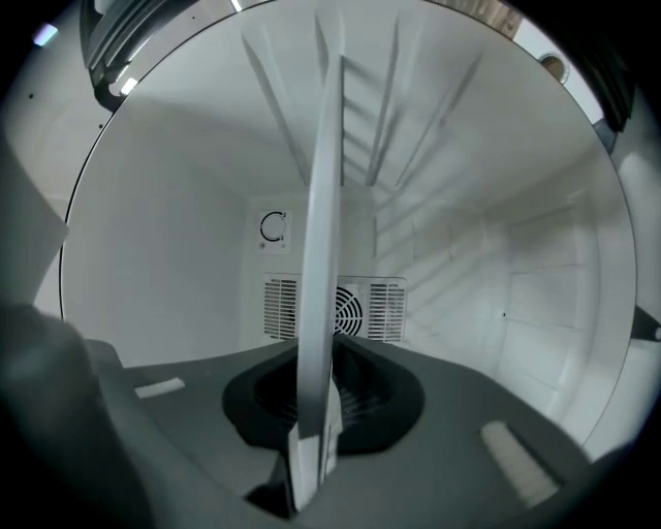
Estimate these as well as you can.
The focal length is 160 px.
**Work out how far the shelf at pixel (320,206) is from the camera's viewpoint.
A. 7 centimetres
B. 9 centimetres**
A. 7 centimetres

**The surface at (378,366) — depth?
A. 6 centimetres
B. 3 centimetres**
A. 6 centimetres

**In this picture, how far from the camera is the surface at (435,165)?
A. 14 centimetres
B. 6 centimetres
C. 4 centimetres
D. 9 centimetres**
A. 14 centimetres

**Could you estimate how far the surface at (418,287) is from the camera?
A. 11 centimetres
B. 21 centimetres**
B. 21 centimetres

**Is the surface at (293,189) less than 40 centimetres out from the lens?
A. No
B. Yes**
B. Yes

**In this picture, how far from the camera is the surface at (258,265)?
A. 15 centimetres
B. 32 centimetres
C. 21 centimetres**
C. 21 centimetres

**Looking at this photo, what's the depth of the surface at (275,267)?
A. 4 centimetres
B. 21 centimetres
C. 12 centimetres
D. 6 centimetres**
B. 21 centimetres

**How far from the surface at (412,238) is the shelf at pixel (320,206)?
A. 11 centimetres
B. 20 centimetres**
B. 20 centimetres

